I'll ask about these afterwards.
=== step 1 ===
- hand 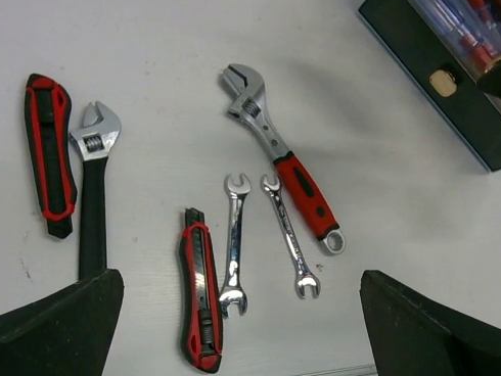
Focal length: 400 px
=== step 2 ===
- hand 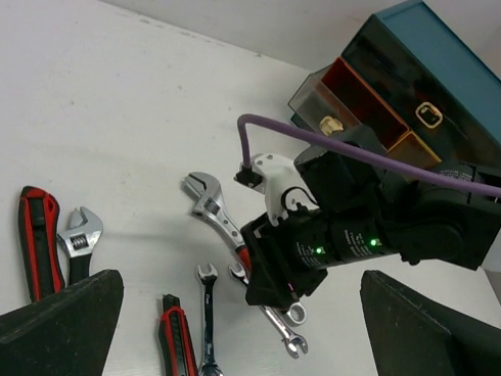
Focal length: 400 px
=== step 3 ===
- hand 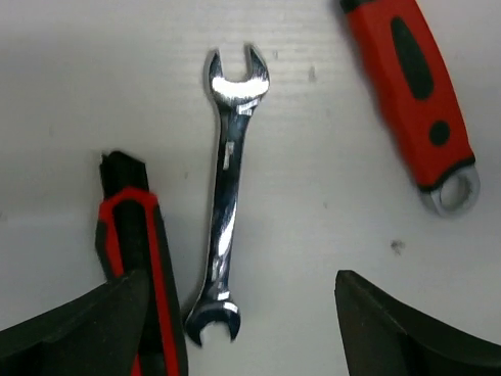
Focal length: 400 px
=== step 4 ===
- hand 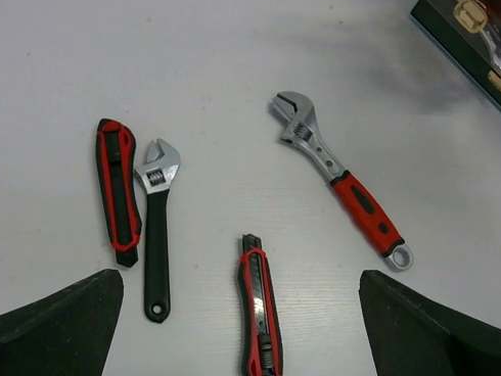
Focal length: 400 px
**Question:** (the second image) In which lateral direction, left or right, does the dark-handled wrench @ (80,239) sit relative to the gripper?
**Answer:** left

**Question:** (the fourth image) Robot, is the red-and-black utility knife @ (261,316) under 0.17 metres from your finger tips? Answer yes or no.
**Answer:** No

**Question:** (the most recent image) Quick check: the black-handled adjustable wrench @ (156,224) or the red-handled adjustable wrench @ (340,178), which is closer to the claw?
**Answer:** black-handled adjustable wrench

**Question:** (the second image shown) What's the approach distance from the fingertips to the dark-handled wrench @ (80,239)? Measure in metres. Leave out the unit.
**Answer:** 0.187

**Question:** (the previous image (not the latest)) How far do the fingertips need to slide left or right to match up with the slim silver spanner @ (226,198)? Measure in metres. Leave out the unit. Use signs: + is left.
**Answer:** 0.009

